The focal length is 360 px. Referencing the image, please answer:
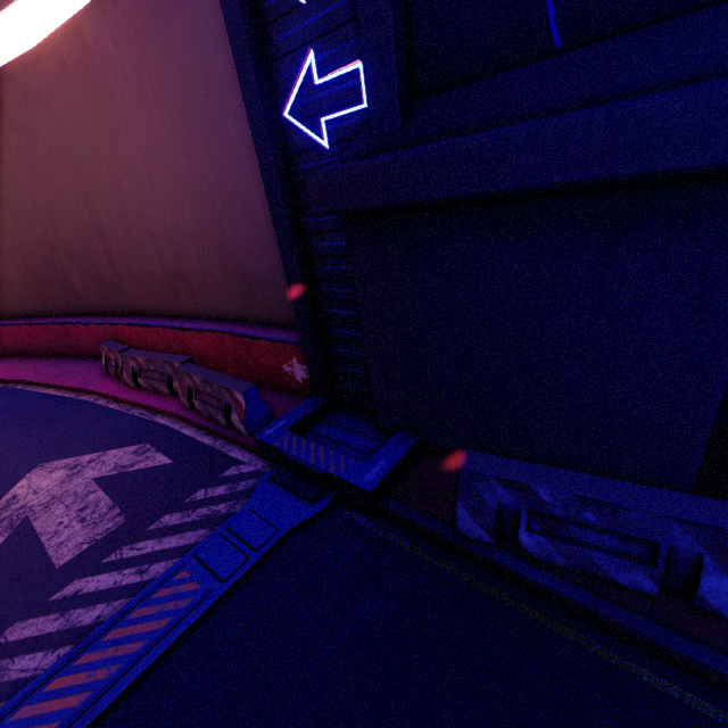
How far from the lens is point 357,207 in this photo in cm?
415

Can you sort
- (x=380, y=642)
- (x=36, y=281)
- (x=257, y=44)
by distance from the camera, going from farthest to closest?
1. (x=36, y=281)
2. (x=257, y=44)
3. (x=380, y=642)

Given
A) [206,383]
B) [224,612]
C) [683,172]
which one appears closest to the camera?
[683,172]

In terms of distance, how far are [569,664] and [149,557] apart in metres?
4.83

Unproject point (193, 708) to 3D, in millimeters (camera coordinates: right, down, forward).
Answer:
(-1506, 3046, 3223)

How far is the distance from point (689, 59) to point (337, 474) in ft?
16.7

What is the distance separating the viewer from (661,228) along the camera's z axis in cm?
285

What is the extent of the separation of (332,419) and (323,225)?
3.30m

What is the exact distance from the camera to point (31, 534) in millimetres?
5438

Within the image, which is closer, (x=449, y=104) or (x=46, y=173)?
(x=449, y=104)

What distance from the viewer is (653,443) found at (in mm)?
3553

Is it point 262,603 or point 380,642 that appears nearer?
point 380,642

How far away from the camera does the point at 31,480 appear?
6656 millimetres

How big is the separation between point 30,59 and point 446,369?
11656 millimetres

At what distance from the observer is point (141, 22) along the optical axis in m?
6.50

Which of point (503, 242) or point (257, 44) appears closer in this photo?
point (503, 242)

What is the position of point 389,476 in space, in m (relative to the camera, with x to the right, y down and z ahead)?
(0.34, 1.51, 4.90)

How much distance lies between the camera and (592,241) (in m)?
3.16

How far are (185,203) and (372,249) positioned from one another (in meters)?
5.65

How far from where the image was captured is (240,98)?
602 cm

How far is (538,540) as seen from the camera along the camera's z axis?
143 inches

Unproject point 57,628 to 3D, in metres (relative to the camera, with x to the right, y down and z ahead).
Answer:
(-3.42, 2.95, 4.07)

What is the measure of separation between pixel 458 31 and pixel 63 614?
7.51 meters
